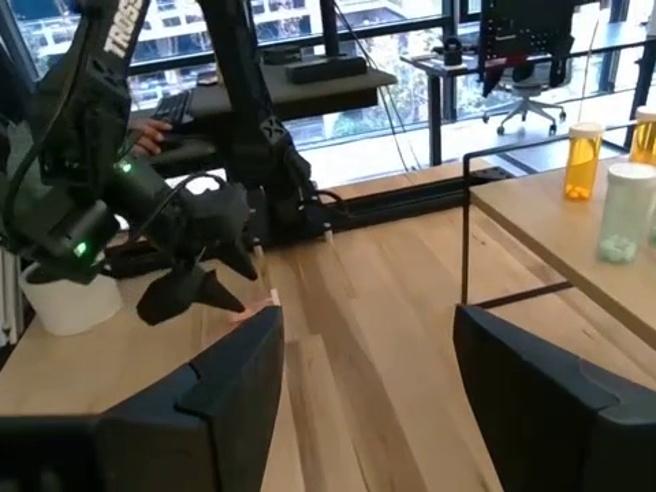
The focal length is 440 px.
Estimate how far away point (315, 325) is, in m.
0.50
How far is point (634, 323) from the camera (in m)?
0.25
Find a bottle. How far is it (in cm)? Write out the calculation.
Pixel: (585, 134)
Edges: (580, 199), (587, 121)
Span in the image = sqrt((587 - 580)^2 + (199 - 121)^2) = 78 px
True span: about 6.4 cm
Depth = focal length * true span / span in the image = 440 * 6.4 / 78 = 36.1 cm
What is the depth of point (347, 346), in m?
0.47
